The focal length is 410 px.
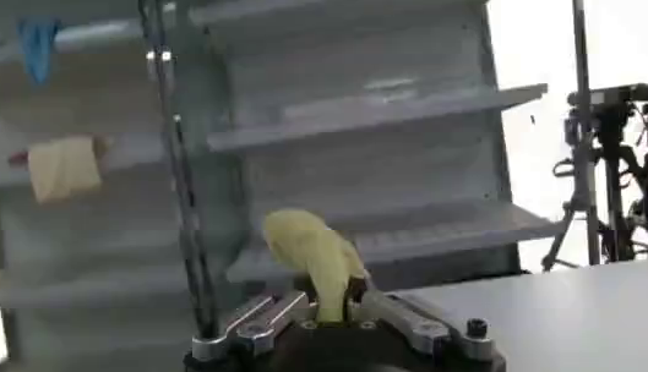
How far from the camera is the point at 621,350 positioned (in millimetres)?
431

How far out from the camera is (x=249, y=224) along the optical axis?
142.8cm

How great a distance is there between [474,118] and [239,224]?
87.7cm

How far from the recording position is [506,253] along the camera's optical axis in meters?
1.413

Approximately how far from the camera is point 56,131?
142.9 centimetres

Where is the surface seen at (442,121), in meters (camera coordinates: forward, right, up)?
(1.400, 0.404, 0.220)

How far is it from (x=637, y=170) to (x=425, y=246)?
24.21 inches

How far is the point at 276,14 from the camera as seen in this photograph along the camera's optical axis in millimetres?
1107

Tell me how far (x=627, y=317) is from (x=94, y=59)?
4.467ft

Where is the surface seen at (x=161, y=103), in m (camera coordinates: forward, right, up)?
(0.945, -0.389, 0.197)

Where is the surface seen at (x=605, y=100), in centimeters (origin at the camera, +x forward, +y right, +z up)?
(116.5, 79.1, 23.9)

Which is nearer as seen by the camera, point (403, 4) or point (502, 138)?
point (403, 4)

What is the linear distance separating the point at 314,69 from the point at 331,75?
6.4 cm

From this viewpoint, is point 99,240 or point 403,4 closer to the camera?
point 403,4

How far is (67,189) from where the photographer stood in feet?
3.472

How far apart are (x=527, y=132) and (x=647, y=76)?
57.4cm

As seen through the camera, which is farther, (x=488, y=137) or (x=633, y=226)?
(x=488, y=137)

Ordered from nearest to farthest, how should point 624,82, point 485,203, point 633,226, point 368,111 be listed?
point 368,111
point 633,226
point 485,203
point 624,82

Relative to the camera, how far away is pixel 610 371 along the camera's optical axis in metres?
0.402

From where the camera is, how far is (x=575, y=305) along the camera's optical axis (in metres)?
0.532

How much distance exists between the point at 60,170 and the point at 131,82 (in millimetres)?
490

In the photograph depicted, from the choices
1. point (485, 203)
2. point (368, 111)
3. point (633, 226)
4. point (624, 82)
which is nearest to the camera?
point (368, 111)

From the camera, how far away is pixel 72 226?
1.445m
